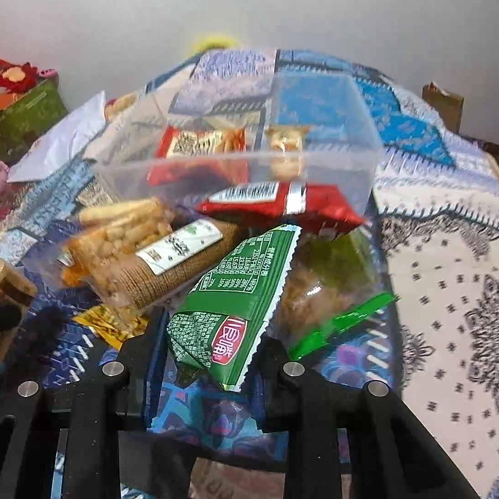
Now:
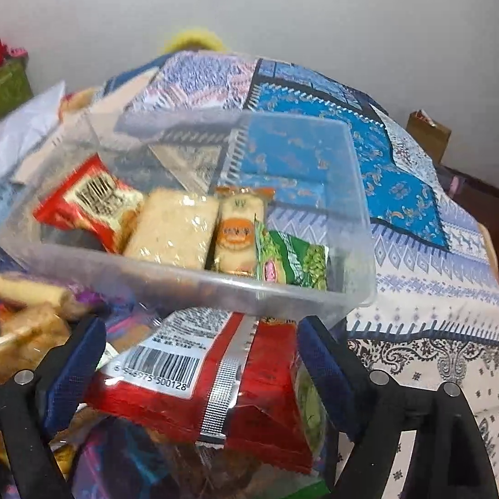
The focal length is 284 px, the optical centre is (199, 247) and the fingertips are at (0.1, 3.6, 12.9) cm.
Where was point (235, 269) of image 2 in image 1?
[287, 173]
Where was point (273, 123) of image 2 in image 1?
[299, 90]
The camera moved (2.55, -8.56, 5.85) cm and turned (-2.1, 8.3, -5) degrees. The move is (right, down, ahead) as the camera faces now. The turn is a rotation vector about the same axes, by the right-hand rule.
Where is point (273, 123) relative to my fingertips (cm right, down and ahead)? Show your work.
Same point in image 1: (299, 90)
Lens distortion: too large to triangulate
Estimated depth ≈ 21.9 cm
Right of the camera ≈ 6.3 cm
Down from the camera ≈ -10.6 cm
From the fingertips = (right, down, depth) − fingertips = (6.3, -10.6, 21.9) − (0.1, 3.6, 12.9) = (6.2, -14.2, 9.0) cm
Is that point where the fingertips would close? no
